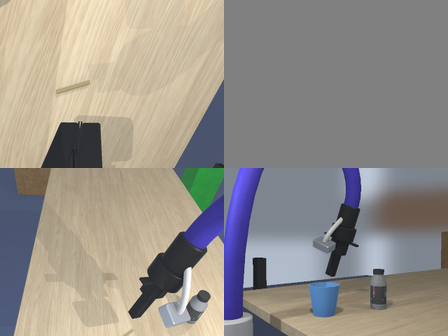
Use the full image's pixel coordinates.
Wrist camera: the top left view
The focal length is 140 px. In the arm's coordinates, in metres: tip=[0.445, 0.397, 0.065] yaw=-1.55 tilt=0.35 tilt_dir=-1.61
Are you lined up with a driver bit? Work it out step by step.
Driver bit: pixel (72, 86)
Where the gripper would land: (65, 95)
Error right in the image ≈ 0.008 m
Error up in the image ≈ 0.012 m
Image right, in the arm's axes = (cos(yaw), sin(yaw)) = (cos(-1.55), sin(-1.55)) = (0.021, -1.000)
Image up, in the arm's axes = (-sin(yaw), cos(yaw)) = (1.000, 0.021)
Move = error right · image right + error up · image up = 0.008 · (0.021, -1.000) + 0.012 · (1.000, 0.021) = (0.012, -0.008) m
Target = tip + move = (0.445, 0.397) + (0.012, -0.008) = (0.457, 0.389) m
Distance to move = √(0.012² + (-0.008)²) = 0.014 m
Lined up (within 0.02 m)? 0.014 < 0.02, so yes
